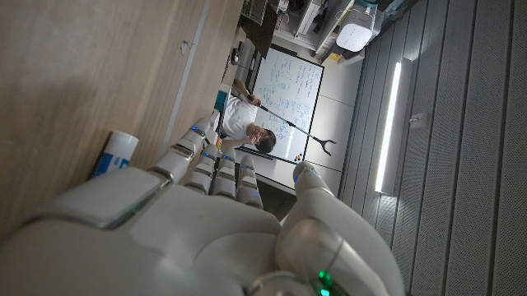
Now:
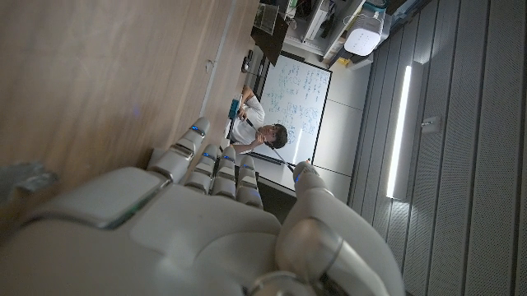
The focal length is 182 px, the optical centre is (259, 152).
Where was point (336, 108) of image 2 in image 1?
[328, 103]
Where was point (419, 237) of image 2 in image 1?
[405, 229]
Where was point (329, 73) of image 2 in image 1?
[321, 68]
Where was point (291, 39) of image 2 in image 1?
[284, 32]
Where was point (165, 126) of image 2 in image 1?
[127, 107]
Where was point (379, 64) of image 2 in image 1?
[370, 60]
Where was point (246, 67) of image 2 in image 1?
[236, 59]
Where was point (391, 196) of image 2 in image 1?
[379, 190]
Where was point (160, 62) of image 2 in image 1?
[114, 32]
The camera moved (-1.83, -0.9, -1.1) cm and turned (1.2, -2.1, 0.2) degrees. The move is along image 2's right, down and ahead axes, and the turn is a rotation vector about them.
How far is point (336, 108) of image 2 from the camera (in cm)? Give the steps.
Same point in image 1: (328, 103)
Lens distortion: small
Corrected for the turn = (328, 103) rotated by (-1.2, 2.1, -0.2) degrees = (335, 106)
Parallax in y = 106 − 108 = -2 px, too small to triangulate
Depth by eye ≈ 243.3 cm
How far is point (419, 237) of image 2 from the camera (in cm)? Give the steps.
Same point in image 1: (405, 229)
Lens distortion: small, but non-square pixels can throw off triangulation
Depth by eye ≈ 138.5 cm
